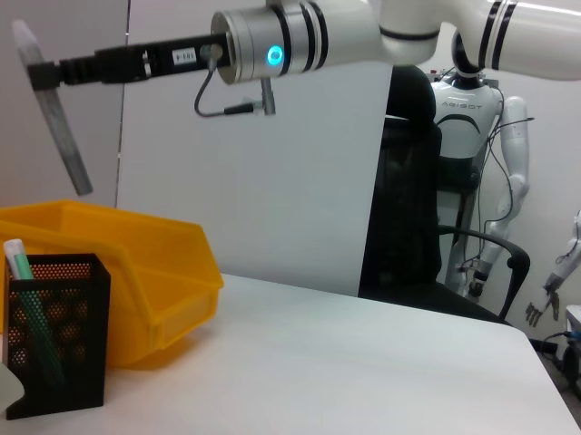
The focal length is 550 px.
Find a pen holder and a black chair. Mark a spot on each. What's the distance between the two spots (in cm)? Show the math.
Pen holder: at (54, 336), depth ≈ 42.0 cm
Black chair: at (408, 218), depth ≈ 198.8 cm
Offset in the image plane ≈ 62.5 cm
Depth offset = 198.8 - 42.0 = 156.8 cm
Distance = √(offset in the image plane² + depth offset²) = √(62.5² + 156.8²) = 168.8 cm
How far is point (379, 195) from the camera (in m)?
2.00
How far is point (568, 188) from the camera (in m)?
2.57
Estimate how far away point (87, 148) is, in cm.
78.9
